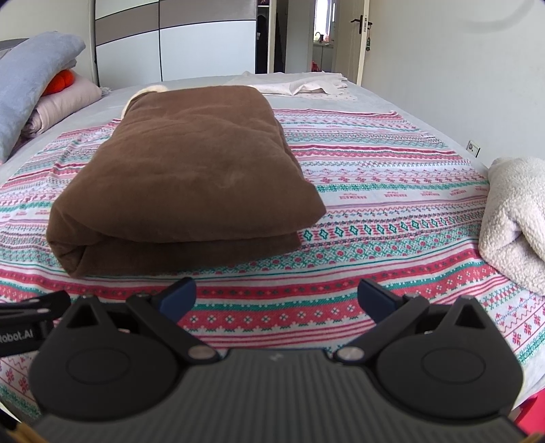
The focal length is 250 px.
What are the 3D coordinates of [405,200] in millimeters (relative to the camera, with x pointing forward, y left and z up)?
(317, -178, 30)

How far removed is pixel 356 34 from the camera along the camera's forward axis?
1.651 meters

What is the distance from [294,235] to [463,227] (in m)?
0.229

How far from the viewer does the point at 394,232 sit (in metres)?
0.269

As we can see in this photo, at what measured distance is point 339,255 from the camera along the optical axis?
24.9cm

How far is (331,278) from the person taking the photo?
0.229m

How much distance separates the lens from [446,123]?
114.9 cm

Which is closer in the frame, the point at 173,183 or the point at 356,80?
the point at 173,183

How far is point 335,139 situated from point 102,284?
0.463 m

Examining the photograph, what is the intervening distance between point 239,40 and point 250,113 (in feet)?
6.451

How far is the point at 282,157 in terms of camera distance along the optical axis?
212mm

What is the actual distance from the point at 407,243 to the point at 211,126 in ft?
0.858

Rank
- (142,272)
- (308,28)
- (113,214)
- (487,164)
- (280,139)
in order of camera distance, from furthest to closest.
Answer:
(308,28) → (487,164) → (280,139) → (142,272) → (113,214)

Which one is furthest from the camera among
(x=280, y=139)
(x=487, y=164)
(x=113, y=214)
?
(x=487, y=164)

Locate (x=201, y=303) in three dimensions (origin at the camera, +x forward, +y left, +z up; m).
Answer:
(0.201, 0.063, -0.068)

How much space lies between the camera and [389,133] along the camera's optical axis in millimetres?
545

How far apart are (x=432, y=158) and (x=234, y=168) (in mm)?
440

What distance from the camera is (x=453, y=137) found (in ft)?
3.673

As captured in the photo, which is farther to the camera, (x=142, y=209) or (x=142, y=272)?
(x=142, y=272)

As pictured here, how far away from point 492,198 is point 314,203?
24.3 centimetres

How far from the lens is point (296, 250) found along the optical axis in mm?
256

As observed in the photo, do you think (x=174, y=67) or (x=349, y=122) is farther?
(x=174, y=67)

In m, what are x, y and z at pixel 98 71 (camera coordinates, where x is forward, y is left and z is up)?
(1.642, 1.688, 1.432)
